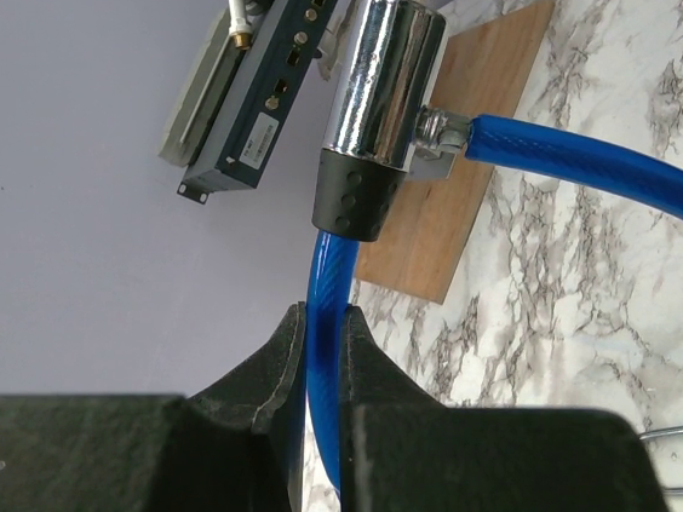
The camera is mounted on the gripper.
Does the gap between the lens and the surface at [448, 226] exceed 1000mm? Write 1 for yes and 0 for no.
0
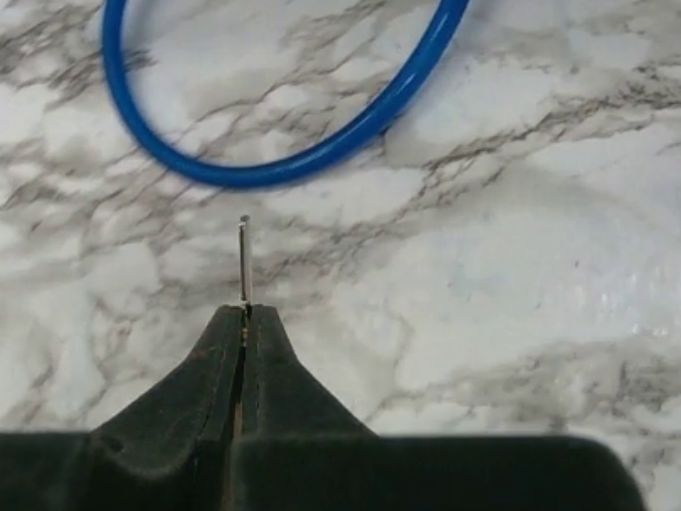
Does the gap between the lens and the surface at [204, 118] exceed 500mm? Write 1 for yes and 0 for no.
0
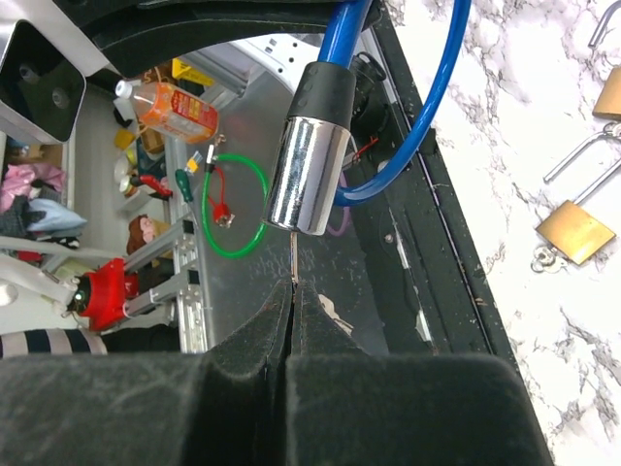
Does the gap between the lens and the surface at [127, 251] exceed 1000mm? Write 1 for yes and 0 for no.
1
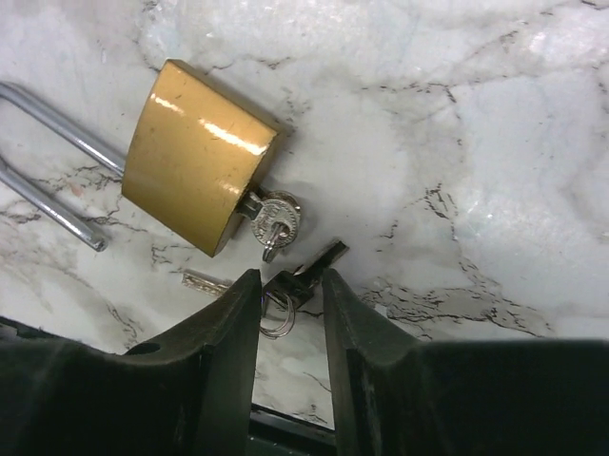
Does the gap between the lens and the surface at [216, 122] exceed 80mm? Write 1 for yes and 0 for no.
1
